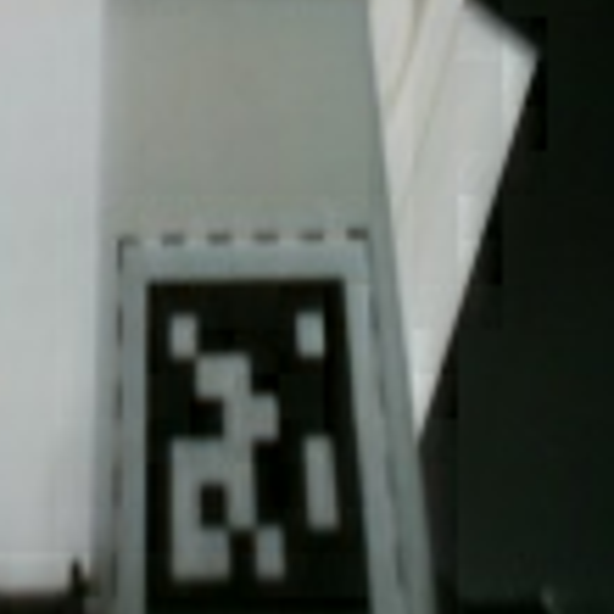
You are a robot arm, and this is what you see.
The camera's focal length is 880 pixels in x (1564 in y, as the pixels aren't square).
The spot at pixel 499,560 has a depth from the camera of 10.8 in.
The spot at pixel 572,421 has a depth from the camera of 10.7 in.
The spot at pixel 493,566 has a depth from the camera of 10.8 in.
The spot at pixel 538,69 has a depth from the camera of 9.7 in.
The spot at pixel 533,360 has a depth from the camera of 10.4 in.
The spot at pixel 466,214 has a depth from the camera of 8.8 in.
